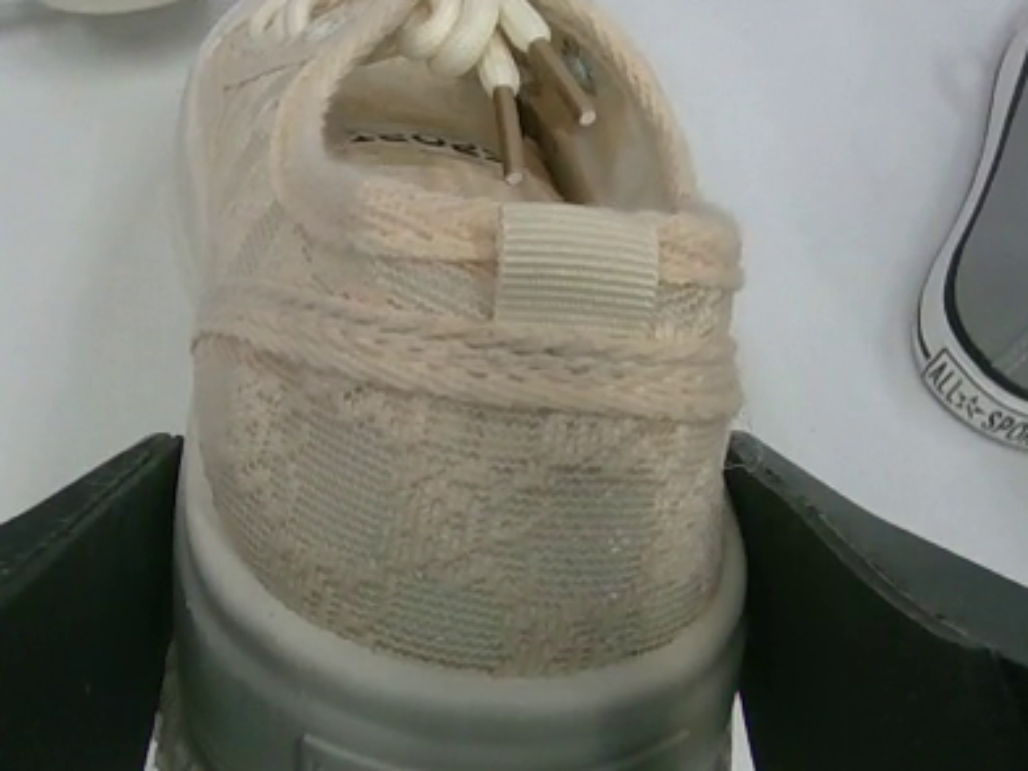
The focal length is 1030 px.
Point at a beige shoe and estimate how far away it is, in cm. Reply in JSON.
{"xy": [447, 740], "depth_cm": 9.8}
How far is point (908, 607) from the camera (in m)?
0.083
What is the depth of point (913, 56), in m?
0.392
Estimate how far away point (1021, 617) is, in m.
0.081
